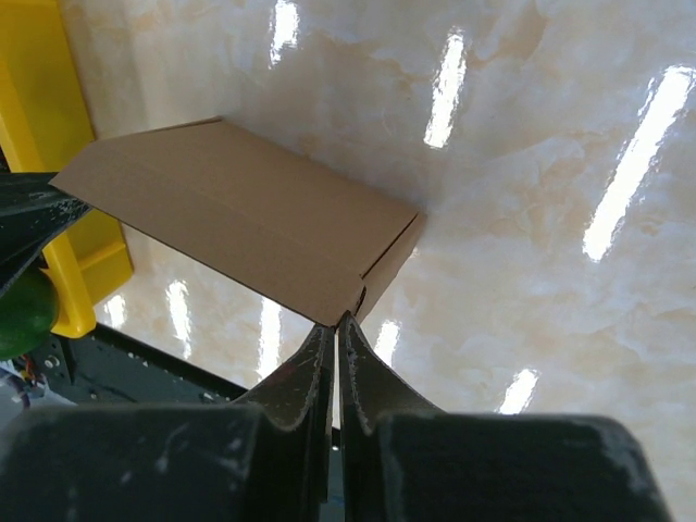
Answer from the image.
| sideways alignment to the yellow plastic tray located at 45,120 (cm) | left by 17.0 |
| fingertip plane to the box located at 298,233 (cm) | 3.0 |
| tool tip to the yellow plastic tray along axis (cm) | 13.9 |
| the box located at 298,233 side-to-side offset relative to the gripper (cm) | left by 1.4 |
